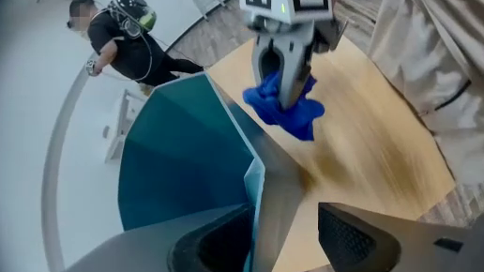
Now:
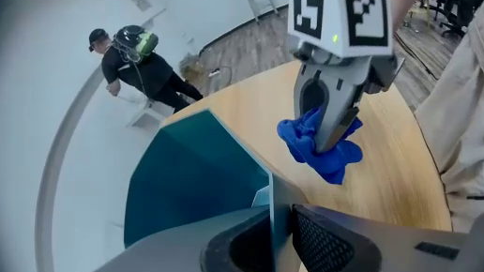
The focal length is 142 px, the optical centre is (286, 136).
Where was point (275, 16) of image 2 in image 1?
[223, 9]
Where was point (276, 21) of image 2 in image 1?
[225, 13]
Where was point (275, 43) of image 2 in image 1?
[228, 35]
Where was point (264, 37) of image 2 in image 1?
[217, 31]
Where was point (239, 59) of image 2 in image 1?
[197, 60]
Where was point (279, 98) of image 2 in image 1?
[243, 77]
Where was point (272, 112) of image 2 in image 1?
[239, 91]
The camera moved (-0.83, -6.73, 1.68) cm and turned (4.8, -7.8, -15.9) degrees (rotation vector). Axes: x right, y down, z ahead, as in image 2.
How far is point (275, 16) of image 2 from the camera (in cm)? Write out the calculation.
Same point in image 1: (223, 9)
Lens distortion: too large to triangulate
Depth ≈ 275.7 cm
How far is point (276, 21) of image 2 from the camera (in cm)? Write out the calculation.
Same point in image 1: (225, 13)
Lens distortion: too large to triangulate
Depth ≈ 261.1 cm
